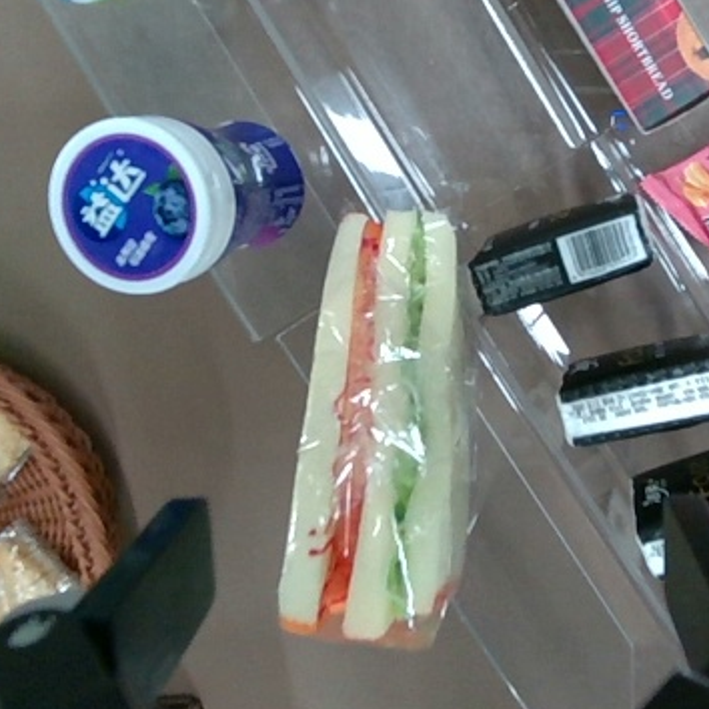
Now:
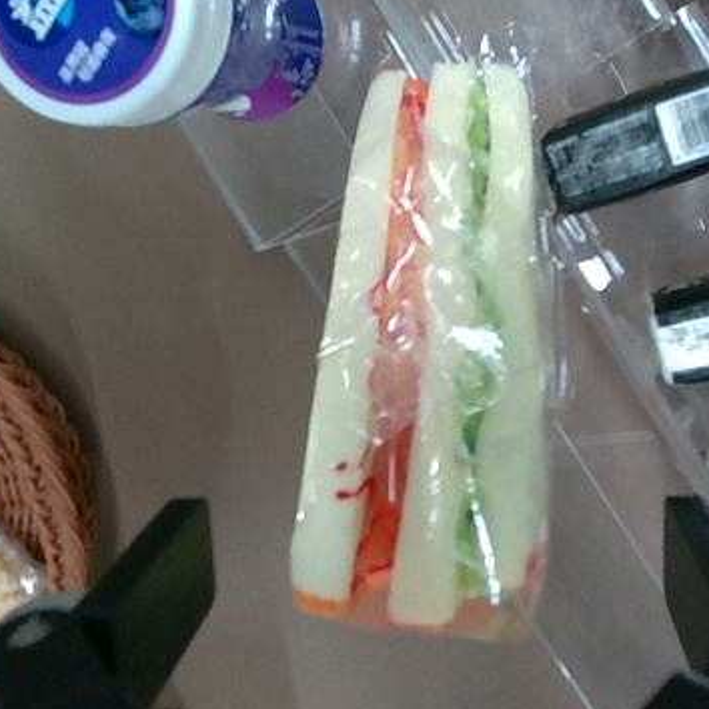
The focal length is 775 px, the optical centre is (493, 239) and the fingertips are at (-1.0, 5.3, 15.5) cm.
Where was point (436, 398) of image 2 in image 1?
[378, 484]
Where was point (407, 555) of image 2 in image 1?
[356, 592]
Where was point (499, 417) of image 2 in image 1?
[421, 496]
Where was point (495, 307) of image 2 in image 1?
[422, 413]
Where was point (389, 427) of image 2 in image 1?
[345, 505]
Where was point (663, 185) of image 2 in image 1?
[567, 294]
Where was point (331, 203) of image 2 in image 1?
[310, 309]
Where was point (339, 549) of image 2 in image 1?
[311, 589]
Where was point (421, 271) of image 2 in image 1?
[370, 386]
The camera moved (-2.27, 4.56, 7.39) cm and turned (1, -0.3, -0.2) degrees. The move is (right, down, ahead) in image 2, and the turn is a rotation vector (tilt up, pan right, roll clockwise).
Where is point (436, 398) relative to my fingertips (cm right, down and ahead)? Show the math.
Match in image 1: (378, 484)
Lens distortion: small
Without the rotation = (378, 484) rotated by (-1, 0.3, 0.2) degrees = (381, 498)
Disparity in y = 498 - 398 = 100 px
Pixels from centre = 498 - 239 = 259 px
Depth = (focal length * move down - pixels from centre * move ahead) / disparity = (775 * 4.56 - 259 * 7.39) / 100 = (3534 - 1914.01) / 100 = 1619.99 / 100 = 16.2 cm
Right of the camera = (x - centre x) * depth / focal length = (436 - 493) * 16.2 / 775 = -1.2 cm
Down from the camera = (y - centre y) * depth / focal length = (398 - 239) * 16.2 / 775 = 3.3 cm
From the fingertips = (right, down, depth) - fingertips = (-1.2, 3.3, 16.2) - (-1.0, 5.3, 15.5) = (-0.2, -2.0, 0.7) cm
Would the fingertips close on that exact spot? no
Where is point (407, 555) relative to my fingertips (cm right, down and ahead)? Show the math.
Match in image 1: (356, 592)
Lens distortion: small
Without the rotation = (356, 592) rotated by (-1, 0.3, 0.2) degrees = (358, 608)
Disparity in y = 608 - 555 = 53 px
Pixels from centre = 608 - 239 = 369 px
Depth = (focal length * move down - pixels from centre * move ahead) / disparity = (775 * 4.56 - 369 * 7.39) / 53 = (3534 - 2726.91) / 53 = 807.09 / 53 = 15.2 cm
Right of the camera = (x - centre x) * depth / focal length = (407 - 493) * 15.2 / 775 = -1.7 cm
Down from the camera = (y - centre y) * depth / focal length = (555 - 239) * 15.2 / 775 = 6.2 cm
From the fingertips = (right, down, depth) - fingertips = (-1.7, 6.2, 15.2) - (-1.0, 5.3, 15.5) = (-0.7, 0.9, -0.3) cm
Would the fingertips close on that exact spot? yes
